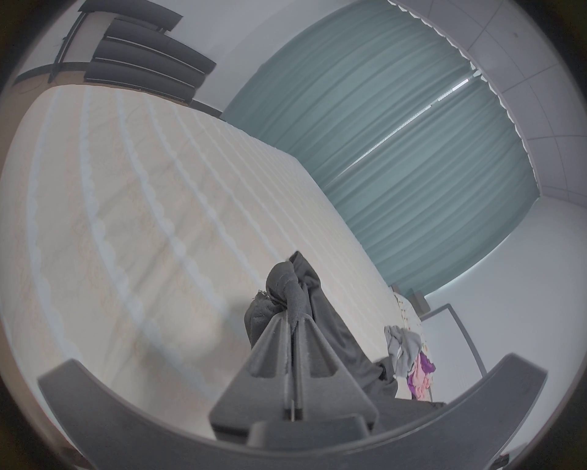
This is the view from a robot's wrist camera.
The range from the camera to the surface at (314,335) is 6.8 centimetres.
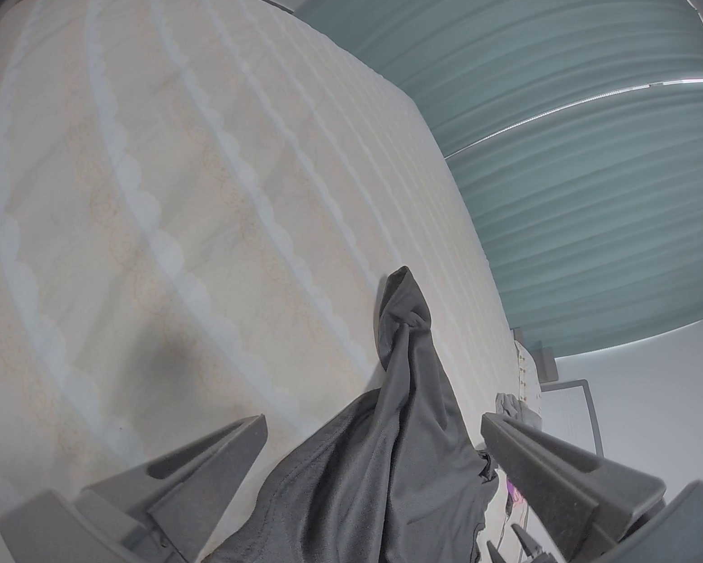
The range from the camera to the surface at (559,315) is 130.3 centimetres.
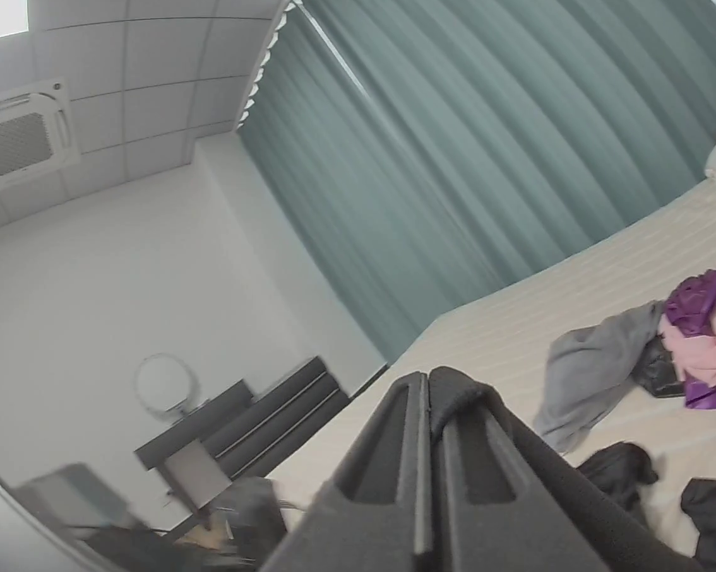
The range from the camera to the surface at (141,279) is 278.5 centimetres.
